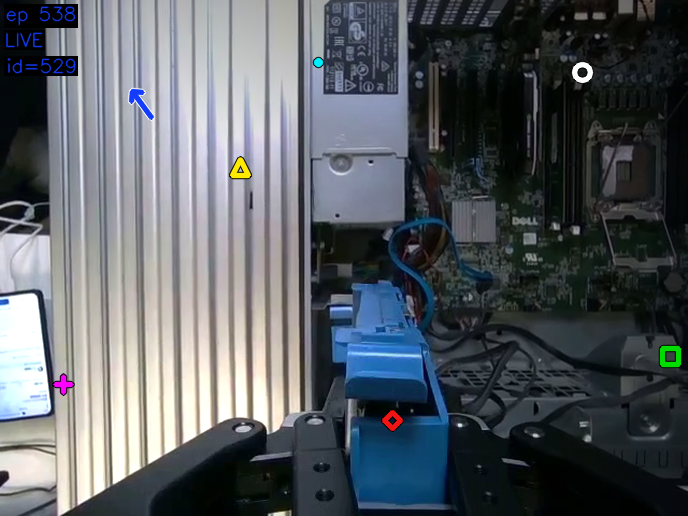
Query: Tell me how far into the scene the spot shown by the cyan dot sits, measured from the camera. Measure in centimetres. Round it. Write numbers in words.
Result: twenty-eight centimetres
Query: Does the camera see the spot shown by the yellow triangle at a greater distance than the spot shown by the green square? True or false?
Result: true
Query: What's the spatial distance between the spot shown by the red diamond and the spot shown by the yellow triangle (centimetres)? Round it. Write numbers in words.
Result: thirty-nine centimetres
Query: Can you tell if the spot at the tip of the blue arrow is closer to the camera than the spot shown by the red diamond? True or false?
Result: false
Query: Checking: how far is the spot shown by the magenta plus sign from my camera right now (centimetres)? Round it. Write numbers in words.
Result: forty-six centimetres
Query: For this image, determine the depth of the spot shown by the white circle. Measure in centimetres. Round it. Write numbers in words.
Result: forty-two centimetres
